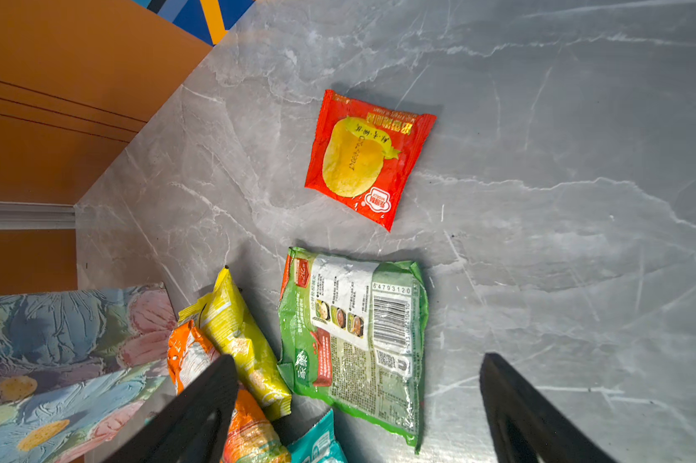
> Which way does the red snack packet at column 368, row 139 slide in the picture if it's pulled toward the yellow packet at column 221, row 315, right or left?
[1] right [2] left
2
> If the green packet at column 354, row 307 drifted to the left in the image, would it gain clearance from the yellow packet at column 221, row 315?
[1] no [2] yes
1
